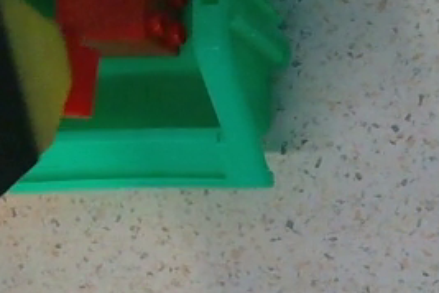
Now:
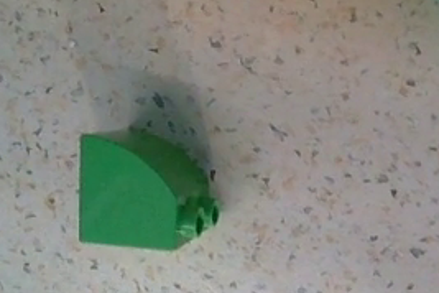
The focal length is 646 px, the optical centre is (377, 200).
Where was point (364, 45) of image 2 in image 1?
[25, 229]
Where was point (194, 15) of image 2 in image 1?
out of view
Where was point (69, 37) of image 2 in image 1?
out of view
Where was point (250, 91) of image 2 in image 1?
out of view
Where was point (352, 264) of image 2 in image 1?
out of view
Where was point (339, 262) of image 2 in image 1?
out of view
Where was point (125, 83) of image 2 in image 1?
out of view
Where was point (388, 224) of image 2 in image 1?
out of view
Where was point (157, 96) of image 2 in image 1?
out of view
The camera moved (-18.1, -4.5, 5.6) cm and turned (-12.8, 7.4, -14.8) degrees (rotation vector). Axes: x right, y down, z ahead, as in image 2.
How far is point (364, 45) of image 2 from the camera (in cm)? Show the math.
In image 1: (25, 229)
Lens distortion: small
With the camera's turn undone = (25, 229) rotated by (12.8, -7.4, 14.8) degrees = (-81, -34)
Shift in x = -81 − 364 = -445 px
Pixels from centre = -81 − 377 = -458 px
Depth = (focal length × move right − pixels from centre × move ahead) / shift = (646 × (-18.1) − (-458) × 5.6) / (-445) = (-11692.6 − (-2564.8)) / (-445) = -9127.8 / (-445) = 20.5 cm
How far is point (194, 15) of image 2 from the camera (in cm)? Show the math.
In image 1: out of view, so can't triangulate
Depth ≈ 20.4 cm
